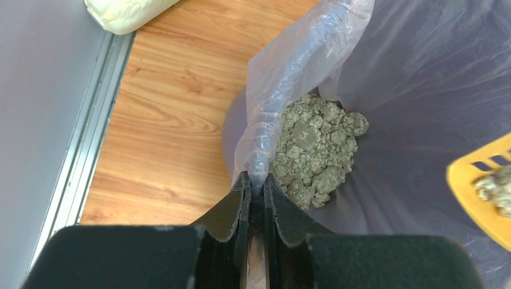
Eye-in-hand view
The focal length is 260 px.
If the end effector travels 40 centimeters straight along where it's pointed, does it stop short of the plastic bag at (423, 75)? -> no
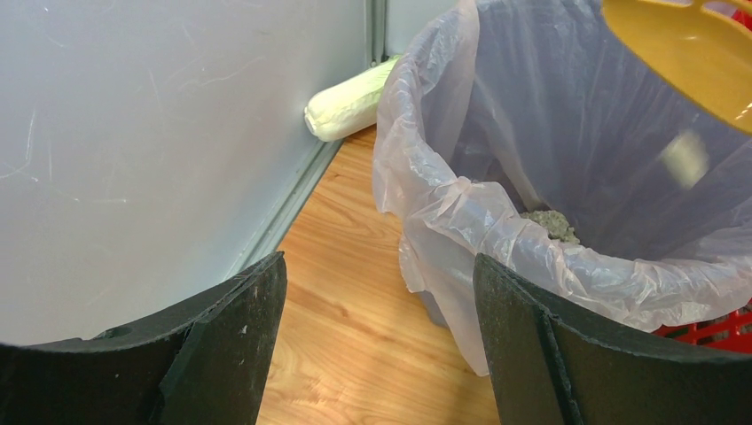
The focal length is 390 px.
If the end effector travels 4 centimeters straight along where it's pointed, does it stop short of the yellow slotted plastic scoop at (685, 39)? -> yes
